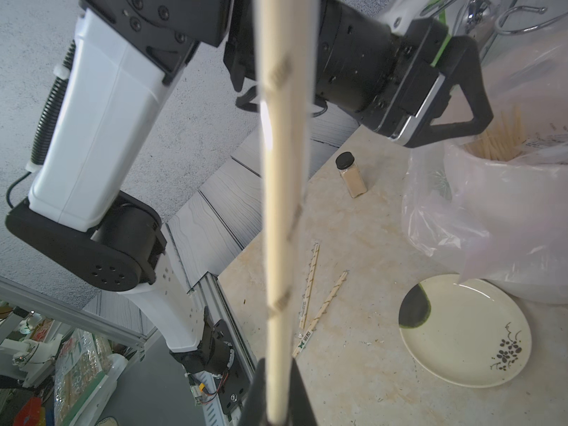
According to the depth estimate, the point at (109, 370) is 0.612 m from the camera.
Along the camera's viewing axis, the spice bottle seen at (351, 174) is 0.575 m out.
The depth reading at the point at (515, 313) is 0.317 m.
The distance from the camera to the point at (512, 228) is 0.211 m.
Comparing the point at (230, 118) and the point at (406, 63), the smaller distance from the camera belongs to the point at (406, 63).
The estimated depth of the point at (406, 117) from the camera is 0.167 m.
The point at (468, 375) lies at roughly 0.306 m from the camera.
